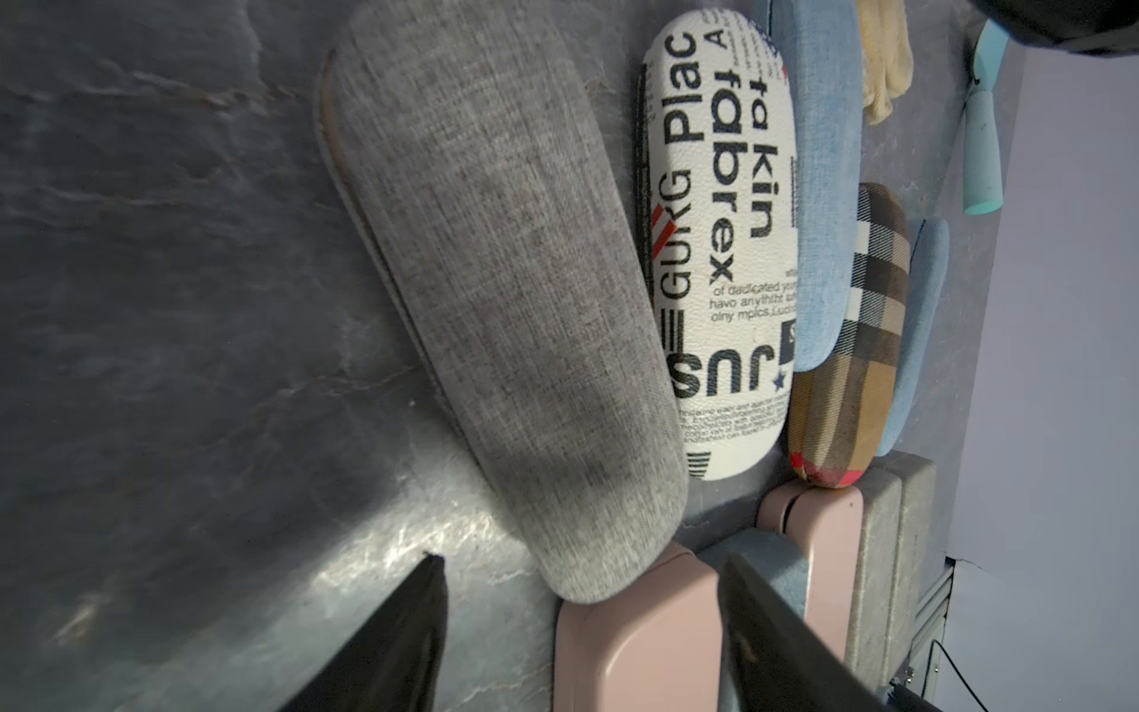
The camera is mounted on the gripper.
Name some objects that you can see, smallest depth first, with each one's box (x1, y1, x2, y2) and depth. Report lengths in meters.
1. beige glove: [856, 0, 913, 125]; 0.241 m
2. teal plastic object: [963, 20, 1008, 215]; 0.347 m

